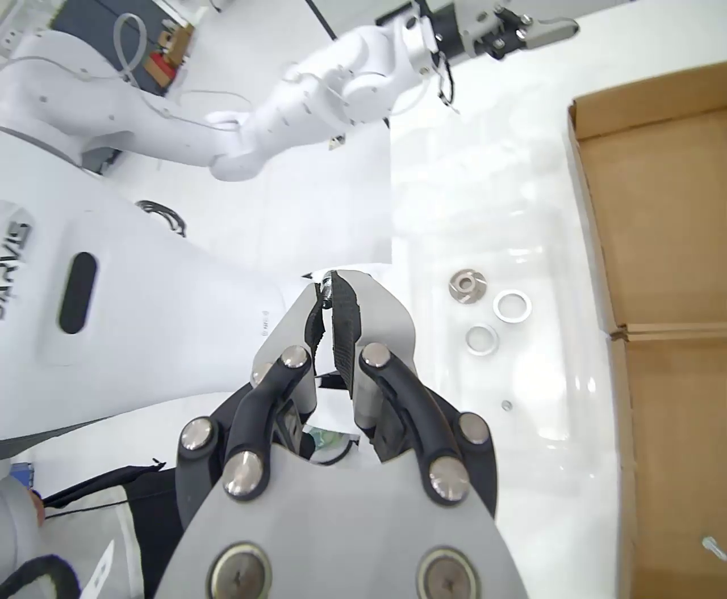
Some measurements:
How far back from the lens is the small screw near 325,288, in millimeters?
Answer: 132 mm
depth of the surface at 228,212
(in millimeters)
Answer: 2272 mm
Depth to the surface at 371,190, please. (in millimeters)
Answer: 1446 mm
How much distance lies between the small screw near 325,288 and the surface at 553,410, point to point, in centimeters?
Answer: 38.5 cm
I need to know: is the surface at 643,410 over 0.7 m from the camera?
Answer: No
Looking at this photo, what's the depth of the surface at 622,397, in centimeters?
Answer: 27.7 cm
